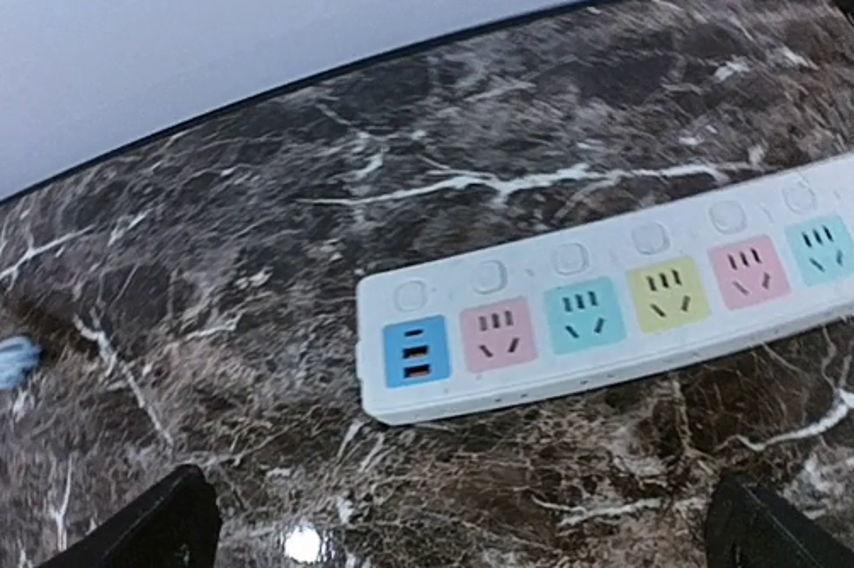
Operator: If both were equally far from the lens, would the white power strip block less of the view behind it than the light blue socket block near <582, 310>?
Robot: no
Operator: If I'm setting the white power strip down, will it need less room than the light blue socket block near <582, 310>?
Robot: no
